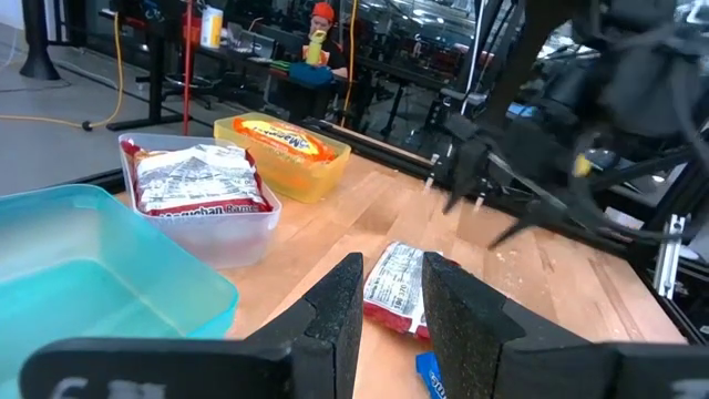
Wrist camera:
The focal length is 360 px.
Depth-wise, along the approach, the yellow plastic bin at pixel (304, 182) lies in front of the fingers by 383 mm.
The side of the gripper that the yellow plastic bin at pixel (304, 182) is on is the left.
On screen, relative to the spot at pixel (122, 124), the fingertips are lower.
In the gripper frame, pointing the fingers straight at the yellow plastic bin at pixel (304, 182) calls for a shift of 86 mm left and 88 mm down.
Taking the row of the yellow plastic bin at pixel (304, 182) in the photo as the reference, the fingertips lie below it.
